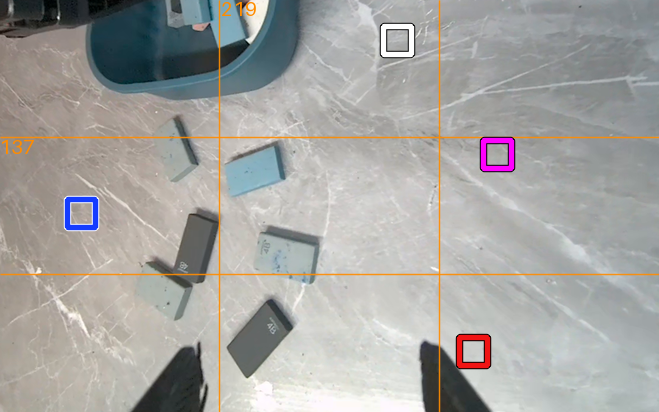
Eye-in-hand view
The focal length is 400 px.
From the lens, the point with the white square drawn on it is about 11.0 inches away.
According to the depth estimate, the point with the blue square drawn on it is 14.4 inches from the camera.
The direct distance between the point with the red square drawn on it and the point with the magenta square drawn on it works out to 4.4 inches.
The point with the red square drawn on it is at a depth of 10.3 inches.
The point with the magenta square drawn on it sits 10.2 inches from the camera.
